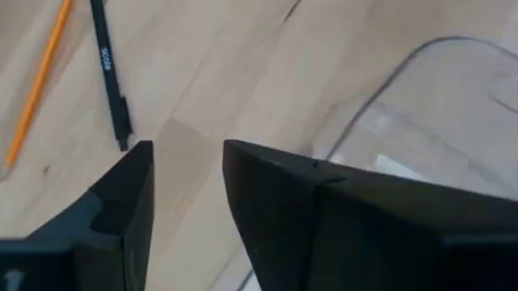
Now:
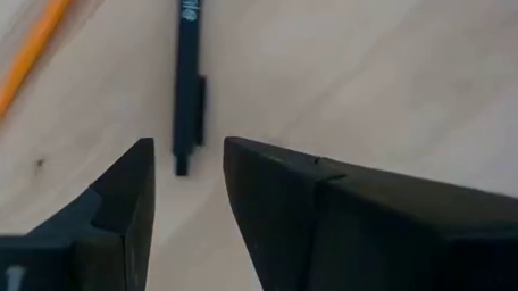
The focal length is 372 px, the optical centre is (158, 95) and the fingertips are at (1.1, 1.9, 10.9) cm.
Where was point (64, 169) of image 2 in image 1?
[59, 170]
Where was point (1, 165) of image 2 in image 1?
[24, 176]
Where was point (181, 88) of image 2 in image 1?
[112, 104]
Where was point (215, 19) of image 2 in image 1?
[122, 67]
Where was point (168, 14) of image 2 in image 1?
[97, 70]
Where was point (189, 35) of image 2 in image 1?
[110, 77]
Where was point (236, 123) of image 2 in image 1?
[146, 116]
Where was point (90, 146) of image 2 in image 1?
[72, 150]
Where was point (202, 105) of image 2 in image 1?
[127, 111]
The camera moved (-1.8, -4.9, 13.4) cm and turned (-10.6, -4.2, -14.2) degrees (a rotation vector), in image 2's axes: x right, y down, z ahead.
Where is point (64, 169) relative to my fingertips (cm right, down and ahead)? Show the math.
Match in image 1: (59, 170)
Lens distortion: small
Corrected for the turn = (59, 170) rotated by (10.6, 4.2, 14.2) degrees = (82, 78)
Parallax in y = 78 - 169 = -91 px
Pixels from centre = 78 - 95 = -17 px
Depth = (focal length * move down - pixels from centre * move ahead) / parallax = (372 * (-4.9) - (-17) * 13.4) / (-91) = (-1822.8 - (-227.8)) / (-91) = -1595 / (-91) = 17.5 cm
Right of the camera = (x - centre x) * depth / focal length = (64 - 158) * 17.5 / 372 = -4.4 cm
Down from the camera = (y - centre y) * depth / focal length = (169 - 95) * 17.5 / 372 = 3.5 cm
From the fingertips = (right, down, depth) - fingertips = (-4.4, 3.5, 17.5) - (1.1, 1.9, 10.9) = (-5.5, 1.6, 6.6) cm
Between the fingers? no
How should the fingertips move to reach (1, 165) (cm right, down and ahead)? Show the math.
Match in image 1: (24, 176)
Lens distortion: small
Corrected for the turn = (24, 176) rotated by (10.6, 4.2, 14.2) degrees = (49, 75)
Parallax in y = 75 - 165 = -90 px
Pixels from centre = 75 - 95 = -20 px
Depth = (focal length * move down - pixels from centre * move ahead) / parallax = (372 * (-4.9) - (-20) * 13.4) / (-90) = (-1822.8 - (-268)) / (-90) = -1554.8 / (-90) = 17.3 cm
Right of the camera = (x - centre x) * depth / focal length = (1 - 158) * 17.3 / 372 = -7.3 cm
Down from the camera = (y - centre y) * depth / focal length = (165 - 95) * 17.3 / 372 = 3.3 cm
From the fingertips = (right, down, depth) - fingertips = (-7.3, 3.3, 17.3) - (1.1, 1.9, 10.9) = (-8.4, 1.4, 6.4) cm
Between the fingers? no
